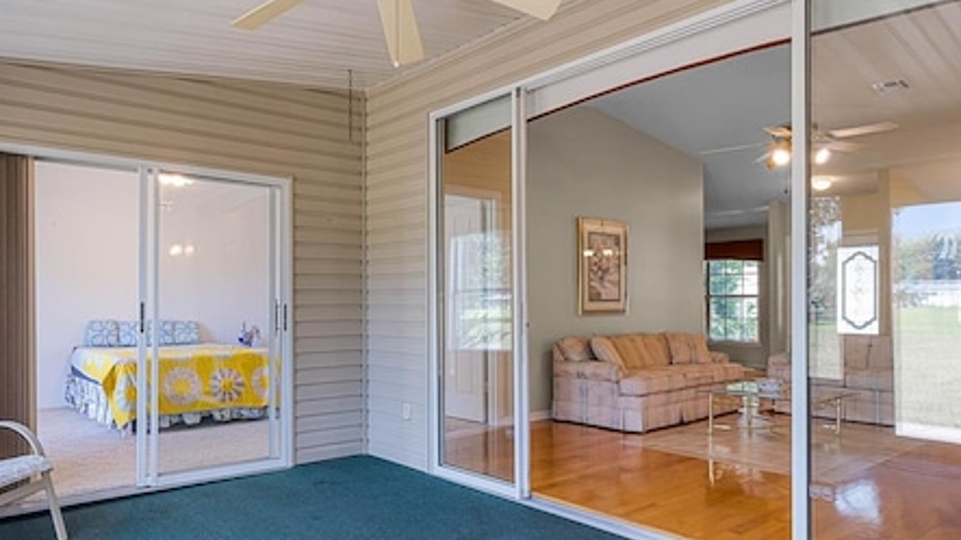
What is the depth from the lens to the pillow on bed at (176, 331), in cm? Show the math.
Edge pixels: (158, 333), (200, 332)
Physical span across the line of sight ≈ 30.5 cm
Apparent span = √((200 - 158)² + (333 - 332)²) = 42 px
Focal length ≈ 670 px
Depth = focal length · physical span / apparent span = 670 · 30.5 / 42 = 486.5 cm
